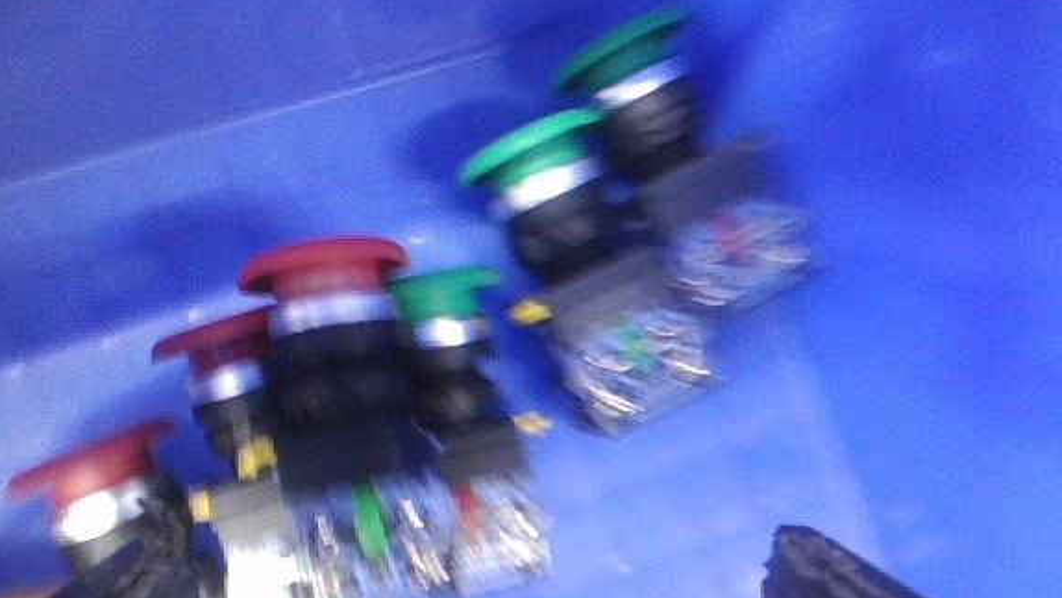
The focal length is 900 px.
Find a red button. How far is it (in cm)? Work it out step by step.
Pixel: (113, 460)
Opposite edges: (84, 444), (102, 487)
Apparent size = √((102 − 84)² + (487 − 444)²) = 47 px
True size ≈ 1.0 cm
Depth = focal length × true size ÷ apparent size = 900 × 1.0 ÷ 47 = 19.1 cm
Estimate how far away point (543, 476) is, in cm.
24.9
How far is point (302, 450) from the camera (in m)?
0.186
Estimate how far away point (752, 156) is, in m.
0.234
